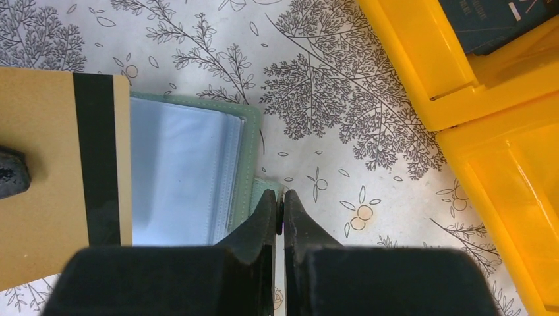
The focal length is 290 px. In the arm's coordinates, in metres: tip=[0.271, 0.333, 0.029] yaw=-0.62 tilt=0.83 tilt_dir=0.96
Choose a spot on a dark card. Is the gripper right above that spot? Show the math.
Dark card: pixel (501, 20)
Where the gripper would land: (281, 190)
Gap right in the picture ≈ 0.124 m
Gap up in the picture ≈ 0.096 m
Picture right, in the arm's axes = (cos(yaw), sin(yaw)) = (cos(-0.62), sin(-0.62)) = (0.814, -0.581)
Picture up, in the arm's axes = (-sin(yaw), cos(yaw)) = (0.581, 0.814)
Move = gap right × picture right + gap up × picture up = 0.124 × (0.814, -0.581) + 0.096 × (0.581, 0.814) = (0.157, 0.006) m
New position = tip + move = (0.271, 0.333) + (0.157, 0.006) = (0.428, 0.339) m
Distance to move = √(0.157² + 0.006²) = 0.157 m
Lined up (within 0.02 m)? 0.157 ≥ 0.02, so no
